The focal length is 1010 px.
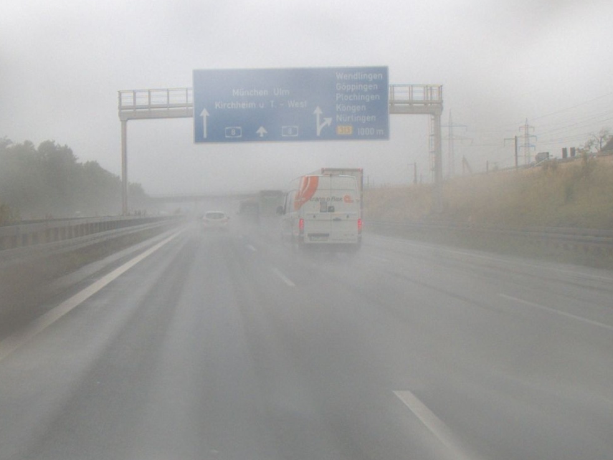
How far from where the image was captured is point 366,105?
67100mm

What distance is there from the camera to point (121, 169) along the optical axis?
6572 cm

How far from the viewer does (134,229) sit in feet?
216

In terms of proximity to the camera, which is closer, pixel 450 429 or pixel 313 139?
pixel 450 429

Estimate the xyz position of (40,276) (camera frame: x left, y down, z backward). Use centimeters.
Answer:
(570, 95, -2124)

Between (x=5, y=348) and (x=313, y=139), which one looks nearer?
(x=5, y=348)

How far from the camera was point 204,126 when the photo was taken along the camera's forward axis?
66334 mm

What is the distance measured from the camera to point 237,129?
66528 mm

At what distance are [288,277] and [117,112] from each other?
1529 cm

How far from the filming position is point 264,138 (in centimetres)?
6668

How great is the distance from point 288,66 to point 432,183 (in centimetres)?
1205

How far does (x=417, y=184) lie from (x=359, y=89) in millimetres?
7130

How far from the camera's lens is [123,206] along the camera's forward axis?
65753 mm

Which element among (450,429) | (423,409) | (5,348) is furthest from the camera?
(5,348)

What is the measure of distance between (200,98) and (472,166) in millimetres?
18386

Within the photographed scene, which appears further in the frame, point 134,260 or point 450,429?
point 134,260

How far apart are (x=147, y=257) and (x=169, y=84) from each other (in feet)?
36.0

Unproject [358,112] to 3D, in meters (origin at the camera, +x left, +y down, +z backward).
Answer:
(-3.46, -7.45, -67.21)

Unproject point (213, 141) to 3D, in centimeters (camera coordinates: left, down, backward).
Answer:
(617, -559, -6638)

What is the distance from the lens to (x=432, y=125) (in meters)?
66.9

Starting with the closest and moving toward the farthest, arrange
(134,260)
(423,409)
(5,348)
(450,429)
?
1. (450,429)
2. (423,409)
3. (5,348)
4. (134,260)

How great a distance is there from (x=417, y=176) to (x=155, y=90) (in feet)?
59.8

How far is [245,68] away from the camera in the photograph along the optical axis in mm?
66293
